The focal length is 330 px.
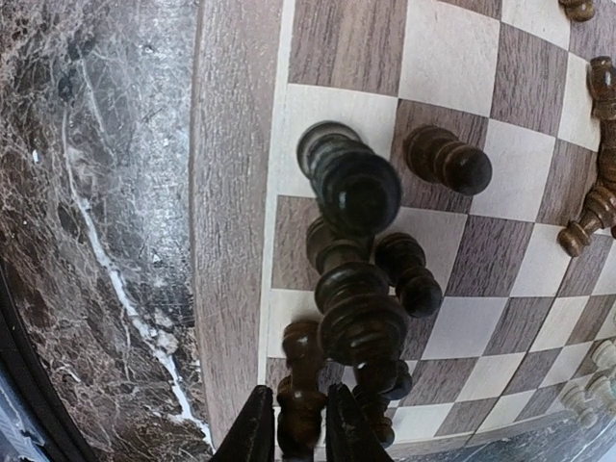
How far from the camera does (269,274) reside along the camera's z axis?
0.332 ft

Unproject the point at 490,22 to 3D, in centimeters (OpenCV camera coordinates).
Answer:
(5.5, -6.0, 7.1)

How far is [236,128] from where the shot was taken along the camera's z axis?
8.4cm

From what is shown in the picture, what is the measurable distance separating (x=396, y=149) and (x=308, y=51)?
3.5cm

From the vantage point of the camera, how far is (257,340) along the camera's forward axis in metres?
0.112

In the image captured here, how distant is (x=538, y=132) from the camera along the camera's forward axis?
84 mm

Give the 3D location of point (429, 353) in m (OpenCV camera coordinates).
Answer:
(0.051, 0.048, 0.117)

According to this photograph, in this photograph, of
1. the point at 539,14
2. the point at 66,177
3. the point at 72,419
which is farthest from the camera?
the point at 72,419

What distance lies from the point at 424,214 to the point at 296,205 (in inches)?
1.51

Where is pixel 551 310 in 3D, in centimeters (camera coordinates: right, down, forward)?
(11.0, 3.4, 11.2)

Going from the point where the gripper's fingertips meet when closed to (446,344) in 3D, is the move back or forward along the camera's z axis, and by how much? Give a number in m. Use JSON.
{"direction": "forward", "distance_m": 0.021}

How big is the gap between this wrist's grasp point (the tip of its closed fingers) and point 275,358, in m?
0.024

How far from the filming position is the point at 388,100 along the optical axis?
8.1 cm

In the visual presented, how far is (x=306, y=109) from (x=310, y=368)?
2.91 inches

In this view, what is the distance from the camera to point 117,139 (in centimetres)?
10.6

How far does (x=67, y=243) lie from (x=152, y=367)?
7.6 centimetres

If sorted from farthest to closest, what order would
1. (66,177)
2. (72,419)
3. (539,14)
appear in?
(72,419), (66,177), (539,14)

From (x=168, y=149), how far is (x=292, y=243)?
0.056 meters

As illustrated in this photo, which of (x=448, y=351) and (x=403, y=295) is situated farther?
(x=448, y=351)

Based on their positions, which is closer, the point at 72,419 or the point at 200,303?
the point at 200,303

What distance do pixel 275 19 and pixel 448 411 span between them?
6.84 inches

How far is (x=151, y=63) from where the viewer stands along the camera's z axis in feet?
0.316

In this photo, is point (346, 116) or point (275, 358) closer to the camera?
point (346, 116)

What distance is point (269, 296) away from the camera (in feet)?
0.343

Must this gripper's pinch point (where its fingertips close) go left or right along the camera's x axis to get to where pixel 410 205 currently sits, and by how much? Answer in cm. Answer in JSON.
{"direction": "right", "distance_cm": 3.2}

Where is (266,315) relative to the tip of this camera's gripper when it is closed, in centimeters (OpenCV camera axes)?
(-1.1, -2.4, 1.4)

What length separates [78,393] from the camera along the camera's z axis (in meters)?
0.163
